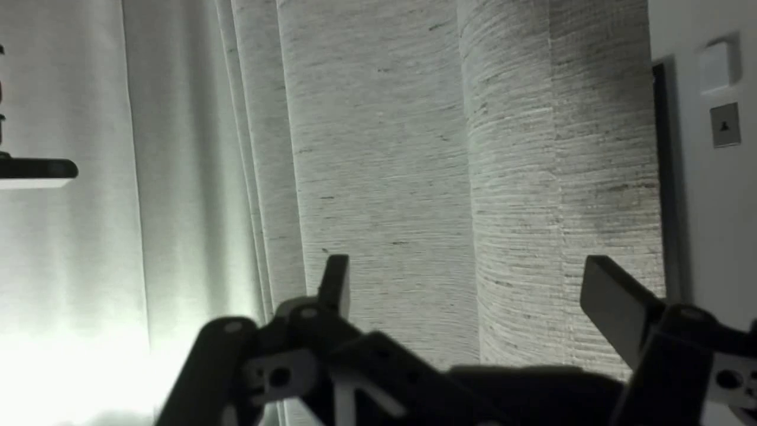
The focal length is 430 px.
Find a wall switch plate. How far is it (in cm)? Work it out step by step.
Pixel: (724, 114)
Edges: (723, 105), (727, 145)
Apparent span = √((727 - 723)² + (145 - 105)²) = 40 px
Real span ≈ 9.8 cm
Distance from the camera = focal length × real span / apparent span = 430 × 9.8 / 40 = 105.3 cm
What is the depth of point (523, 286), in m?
0.203
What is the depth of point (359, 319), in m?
0.379
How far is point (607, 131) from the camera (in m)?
0.167
